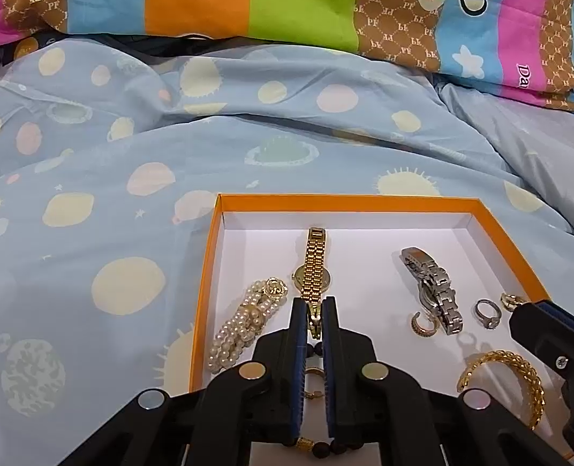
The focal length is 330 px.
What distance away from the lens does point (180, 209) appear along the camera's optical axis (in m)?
0.250

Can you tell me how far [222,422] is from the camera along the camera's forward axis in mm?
61

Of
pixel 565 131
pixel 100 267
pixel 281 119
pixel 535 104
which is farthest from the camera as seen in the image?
pixel 535 104

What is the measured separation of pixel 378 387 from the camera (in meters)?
0.070

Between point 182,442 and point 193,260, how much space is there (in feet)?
0.504

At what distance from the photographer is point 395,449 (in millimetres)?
52

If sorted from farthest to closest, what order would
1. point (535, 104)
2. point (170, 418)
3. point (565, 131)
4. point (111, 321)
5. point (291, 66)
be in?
point (535, 104) → point (565, 131) → point (291, 66) → point (111, 321) → point (170, 418)

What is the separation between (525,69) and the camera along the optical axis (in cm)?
43.3

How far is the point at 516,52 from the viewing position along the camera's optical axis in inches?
16.73

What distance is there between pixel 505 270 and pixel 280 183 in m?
0.197

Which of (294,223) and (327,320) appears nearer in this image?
(327,320)

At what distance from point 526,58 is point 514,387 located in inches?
23.49

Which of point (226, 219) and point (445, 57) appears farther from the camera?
point (445, 57)

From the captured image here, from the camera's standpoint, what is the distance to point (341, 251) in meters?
0.226

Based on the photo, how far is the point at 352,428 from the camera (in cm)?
6.5

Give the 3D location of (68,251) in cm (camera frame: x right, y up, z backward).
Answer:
(-16.4, -1.5, -20.6)

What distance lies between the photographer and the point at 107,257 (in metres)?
0.207

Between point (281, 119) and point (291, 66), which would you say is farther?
point (291, 66)

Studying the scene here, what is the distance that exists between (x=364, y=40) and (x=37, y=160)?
475 mm

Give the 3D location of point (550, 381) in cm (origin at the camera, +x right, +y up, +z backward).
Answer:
(16.2, -9.6, -14.1)

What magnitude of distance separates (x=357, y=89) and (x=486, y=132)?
19.1 cm

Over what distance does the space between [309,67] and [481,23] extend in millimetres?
336

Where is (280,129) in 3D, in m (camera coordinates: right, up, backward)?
(-0.007, 0.107, -0.330)
